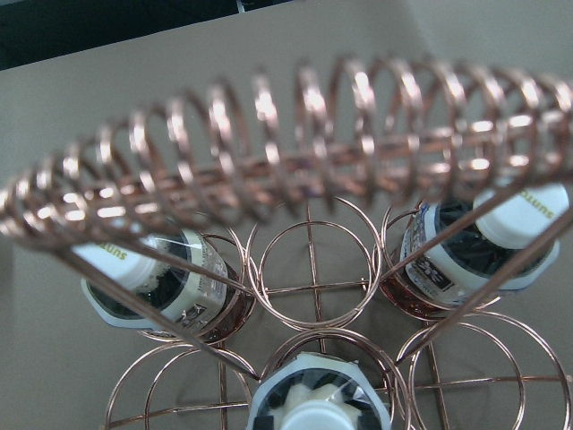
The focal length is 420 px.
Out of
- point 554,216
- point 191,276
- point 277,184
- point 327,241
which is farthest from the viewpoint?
point 327,241

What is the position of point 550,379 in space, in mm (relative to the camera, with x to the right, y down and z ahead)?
(202, 124, 317)

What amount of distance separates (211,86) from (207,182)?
389 mm

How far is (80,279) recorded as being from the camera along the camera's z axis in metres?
0.392

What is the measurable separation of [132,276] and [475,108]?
0.377 metres

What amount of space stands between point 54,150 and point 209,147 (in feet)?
0.542

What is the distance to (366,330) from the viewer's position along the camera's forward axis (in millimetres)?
355

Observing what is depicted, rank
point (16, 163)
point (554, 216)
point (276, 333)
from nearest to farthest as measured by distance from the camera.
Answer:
point (554, 216) → point (276, 333) → point (16, 163)

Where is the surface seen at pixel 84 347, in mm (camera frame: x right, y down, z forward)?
(-180, 115, 369)

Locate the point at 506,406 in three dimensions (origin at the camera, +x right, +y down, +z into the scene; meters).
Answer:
(0.173, 0.149, 0.327)

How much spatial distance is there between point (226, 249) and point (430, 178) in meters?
0.317

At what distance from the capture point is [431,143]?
123 mm

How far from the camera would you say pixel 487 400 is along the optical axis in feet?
1.079

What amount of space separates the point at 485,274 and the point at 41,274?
385 millimetres

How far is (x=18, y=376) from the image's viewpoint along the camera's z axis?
0.364 metres

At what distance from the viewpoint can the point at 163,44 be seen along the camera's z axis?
1.585ft

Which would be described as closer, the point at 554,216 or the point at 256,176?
the point at 256,176

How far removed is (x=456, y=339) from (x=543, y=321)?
7.4 cm

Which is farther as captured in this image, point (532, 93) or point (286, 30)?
point (286, 30)

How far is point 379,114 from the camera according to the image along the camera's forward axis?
16.76 inches

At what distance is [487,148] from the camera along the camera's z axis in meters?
0.099

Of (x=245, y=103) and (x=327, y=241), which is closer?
(x=327, y=241)

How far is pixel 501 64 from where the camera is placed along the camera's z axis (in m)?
0.435
